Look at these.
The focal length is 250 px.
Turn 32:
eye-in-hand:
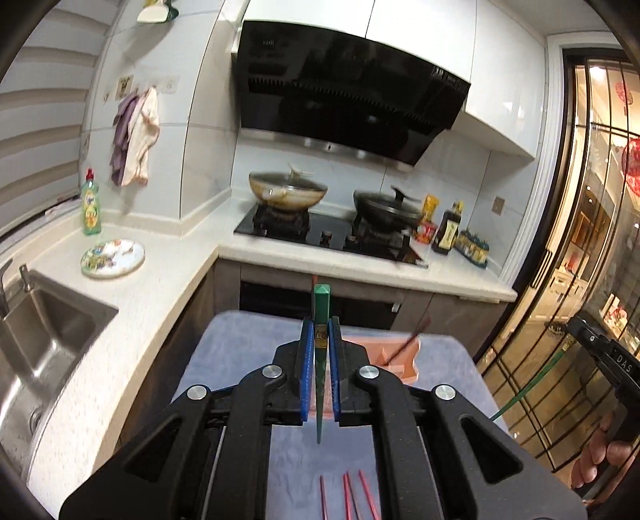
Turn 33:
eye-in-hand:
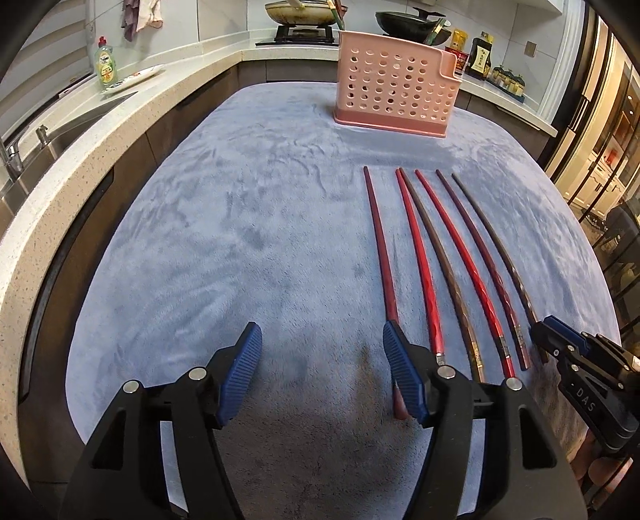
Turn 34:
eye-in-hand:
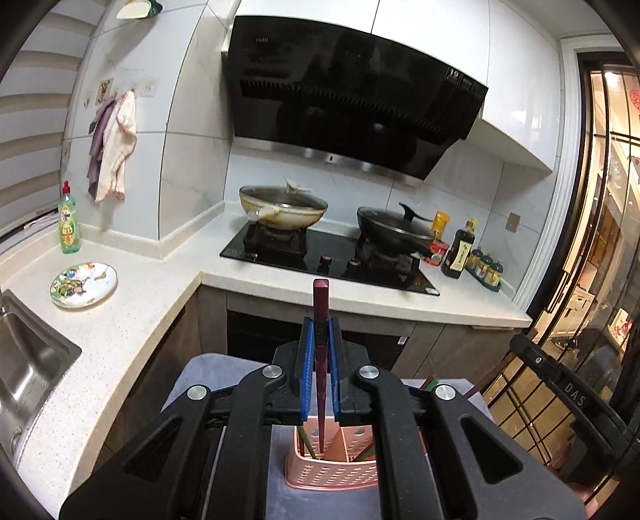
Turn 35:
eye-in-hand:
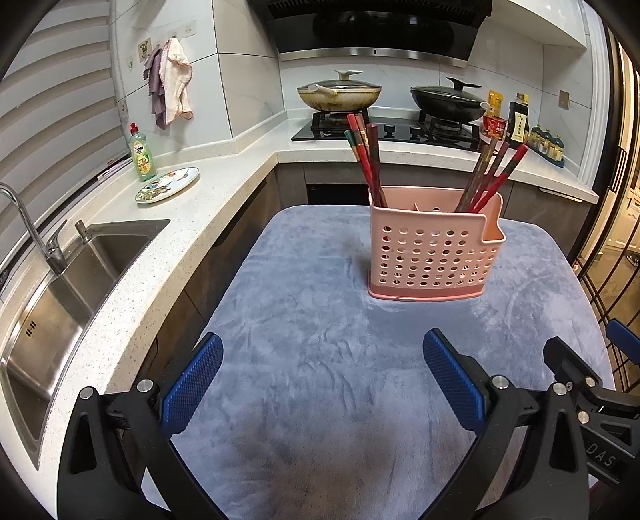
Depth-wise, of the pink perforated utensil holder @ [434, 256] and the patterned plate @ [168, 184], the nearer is the pink perforated utensil holder.
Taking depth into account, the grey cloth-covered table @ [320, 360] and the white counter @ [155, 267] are 29.1 cm apart.
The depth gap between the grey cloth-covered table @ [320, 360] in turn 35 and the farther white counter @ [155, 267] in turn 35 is 4.9 cm.
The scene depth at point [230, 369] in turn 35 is 27.5 cm.
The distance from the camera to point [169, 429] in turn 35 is 5.4 cm.
